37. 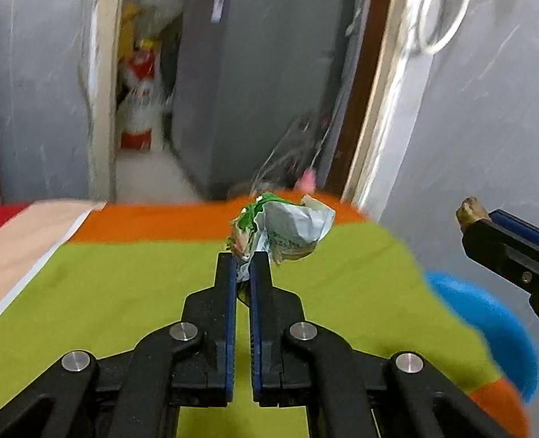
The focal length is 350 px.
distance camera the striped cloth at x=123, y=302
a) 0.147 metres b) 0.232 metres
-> b
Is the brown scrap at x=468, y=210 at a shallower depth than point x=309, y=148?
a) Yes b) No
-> a
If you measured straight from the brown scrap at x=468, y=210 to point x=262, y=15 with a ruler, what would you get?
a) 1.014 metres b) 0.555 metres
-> a
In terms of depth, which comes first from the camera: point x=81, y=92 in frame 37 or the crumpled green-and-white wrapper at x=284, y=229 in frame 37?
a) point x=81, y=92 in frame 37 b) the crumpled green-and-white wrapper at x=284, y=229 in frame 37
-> b
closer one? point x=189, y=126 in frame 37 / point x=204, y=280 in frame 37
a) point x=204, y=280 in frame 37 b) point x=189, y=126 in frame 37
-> a
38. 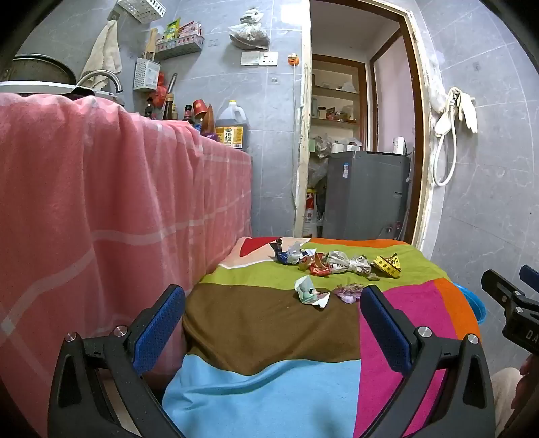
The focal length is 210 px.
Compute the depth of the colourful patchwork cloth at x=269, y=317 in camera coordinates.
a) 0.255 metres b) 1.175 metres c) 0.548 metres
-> a
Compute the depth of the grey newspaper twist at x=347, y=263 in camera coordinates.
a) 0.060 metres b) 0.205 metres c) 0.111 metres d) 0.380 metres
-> d
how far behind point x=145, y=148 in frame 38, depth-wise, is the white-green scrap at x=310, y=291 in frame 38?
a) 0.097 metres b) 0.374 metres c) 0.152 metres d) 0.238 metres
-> c
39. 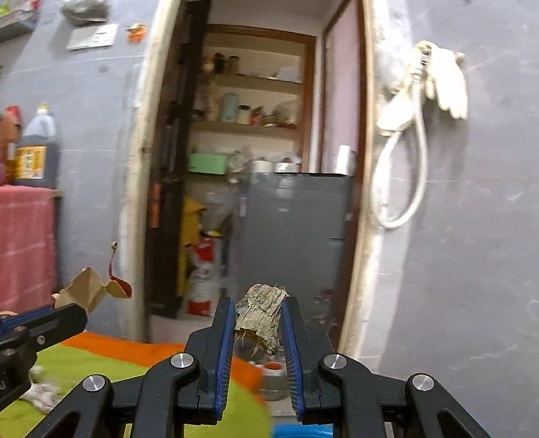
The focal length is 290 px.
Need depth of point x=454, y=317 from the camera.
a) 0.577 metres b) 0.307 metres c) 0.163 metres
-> a
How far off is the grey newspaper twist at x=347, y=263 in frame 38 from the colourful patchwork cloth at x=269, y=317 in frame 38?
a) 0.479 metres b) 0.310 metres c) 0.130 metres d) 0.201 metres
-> d
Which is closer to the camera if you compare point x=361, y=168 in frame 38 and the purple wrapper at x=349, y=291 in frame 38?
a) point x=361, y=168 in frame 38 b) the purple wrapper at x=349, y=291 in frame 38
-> b
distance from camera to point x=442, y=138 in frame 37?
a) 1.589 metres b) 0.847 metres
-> b
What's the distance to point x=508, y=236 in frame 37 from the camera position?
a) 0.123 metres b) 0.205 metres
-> a
